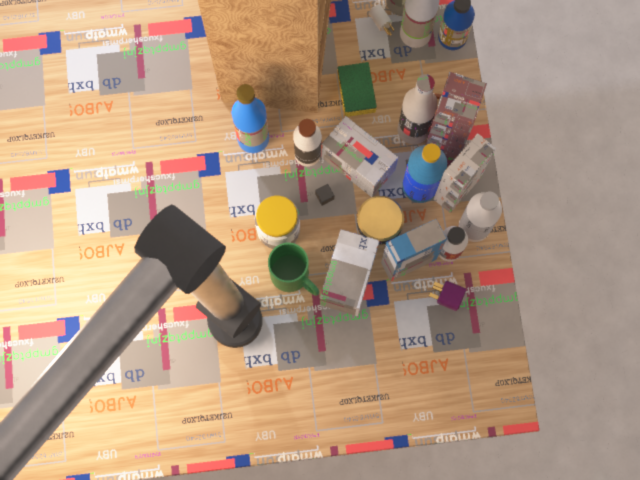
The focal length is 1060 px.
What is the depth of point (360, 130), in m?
1.912
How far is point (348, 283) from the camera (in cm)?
184.8
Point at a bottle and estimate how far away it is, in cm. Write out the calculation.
Location: (307, 143)
Opposite edges: (294, 142), (320, 142)
Span in pixels = 320 - 294 = 26 px
True span ≈ 4.6 cm
Depth = focal length × true span / span in pixels = 1060 × 4.6 / 26 = 187.5 cm
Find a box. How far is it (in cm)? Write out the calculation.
Location: (358, 156)
Opposite edges: (330, 134), (387, 179)
Span in pixels = √((387 - 330)² + (179 - 134)²) = 73 px
True span ≈ 13.2 cm
Depth = focal length × true span / span in pixels = 1060 × 13.2 / 73 = 191.7 cm
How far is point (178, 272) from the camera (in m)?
1.228
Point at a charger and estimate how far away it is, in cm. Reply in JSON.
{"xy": [381, 18], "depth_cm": 201.7}
